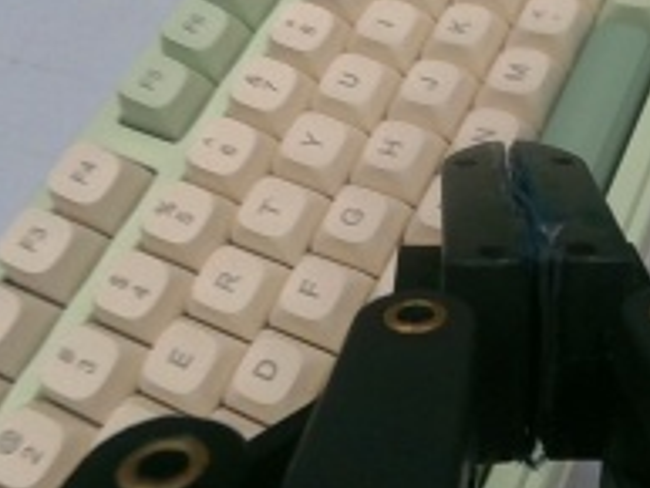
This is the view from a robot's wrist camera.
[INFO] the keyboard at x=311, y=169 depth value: 0.171 metres
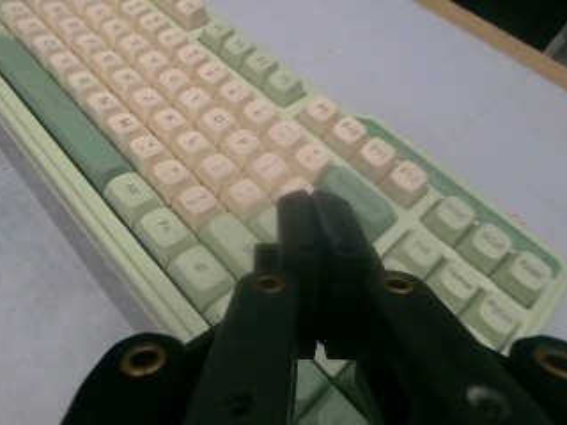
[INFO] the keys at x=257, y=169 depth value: 0.179 metres
